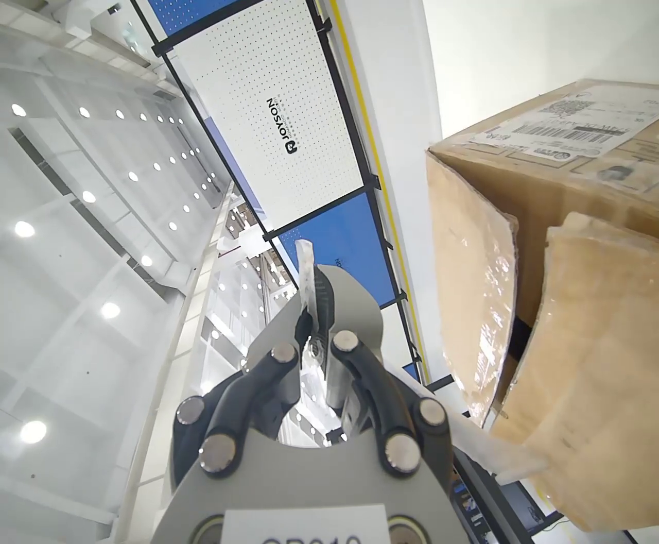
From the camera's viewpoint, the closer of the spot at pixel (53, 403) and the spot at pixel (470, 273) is the spot at pixel (470, 273).
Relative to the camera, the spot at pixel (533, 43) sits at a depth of 0.196 m.
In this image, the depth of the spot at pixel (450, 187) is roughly 0.166 m.
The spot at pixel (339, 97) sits 1.858 m from the camera.
